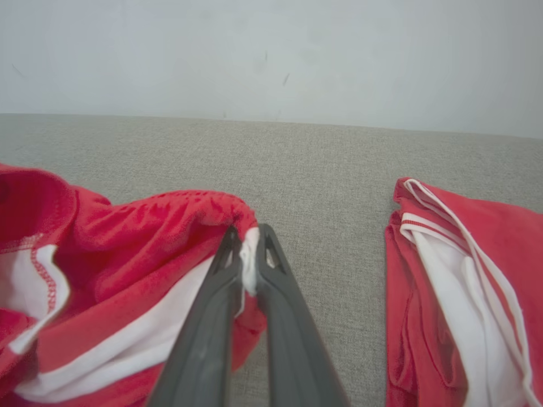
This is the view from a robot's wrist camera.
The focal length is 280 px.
[INFO] point 114,282 depth (mm): 92
[INFO] viewer distance to point 115,248 (mm): 95
[INFO] point 398,137 distance to camera (mm): 310
[INFO] point 444,126 farther than point 317,154 by (mm): 193
[INFO] relative depth point 375,340 wrt point 224,294 (mm): 73
[INFO] spatial distance point 375,340 to point 114,282 (mm): 127
